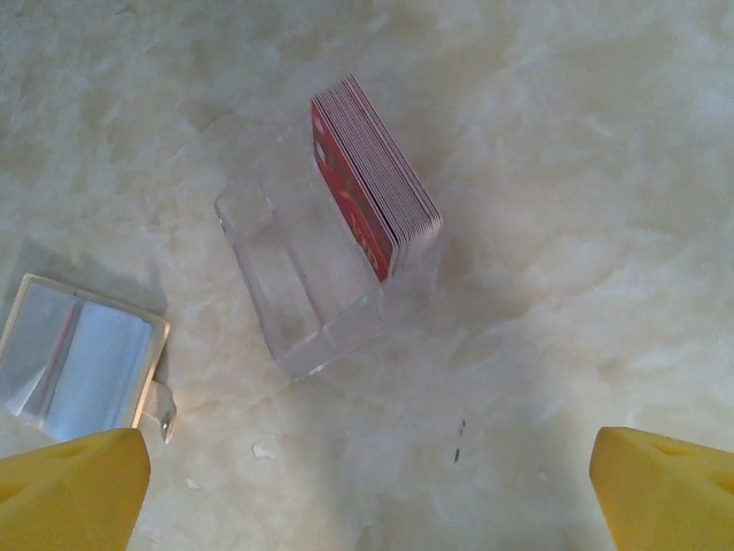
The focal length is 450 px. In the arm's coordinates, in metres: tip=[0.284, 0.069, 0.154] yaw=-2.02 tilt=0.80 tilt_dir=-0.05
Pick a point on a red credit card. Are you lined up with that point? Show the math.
Red credit card: at (362, 217)
Going straight down, the gripper lands at: (477, 424)
Offset right in the picture ≈ -0.033 m
Offset up in the picture ≈ 0.089 m
Picture right, in the arm's axes = (cos(yaw), sin(yaw)) = (cos(-2.02), sin(-2.02)) = (-0.434, -0.901)
Picture up, in the arm's axes = (-sin(yaw), cos(yaw)) = (0.901, -0.434)
Move = offset right × picture right + offset up × picture up = -0.033 × (-0.434, -0.901) + 0.089 × (0.901, -0.434) = (0.095, -0.009) m
Target = tip + move = (0.284, 0.069) + (0.095, -0.009) = (0.379, 0.060) m
Length of the move = √(0.095² + (-0.009)²) = 0.095 m
Lined up (within 0.02 m)? 0.095 ≥ 0.02, so no
